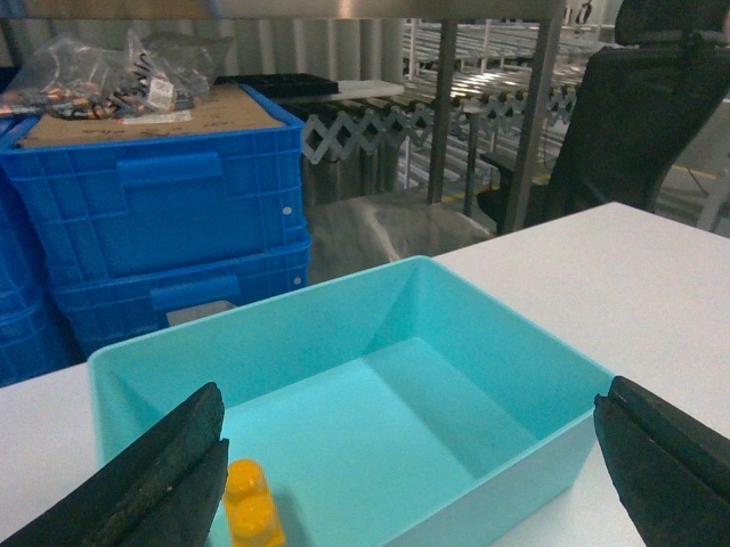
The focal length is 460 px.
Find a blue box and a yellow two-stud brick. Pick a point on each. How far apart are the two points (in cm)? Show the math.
Blue box: at (264, 313), depth ≈ 40.8 cm
Yellow two-stud brick: at (254, 513), depth ≈ 27.5 cm
Offset across the image ≈ 11.4 cm
Depth offset = 40.8 - 27.5 = 13.3 cm
Distance = √(offset across the image² + depth offset²) = √(11.4² + 13.3²) = 17.5 cm
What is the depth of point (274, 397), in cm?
44.3
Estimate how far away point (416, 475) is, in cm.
37.0
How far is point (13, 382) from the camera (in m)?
0.51
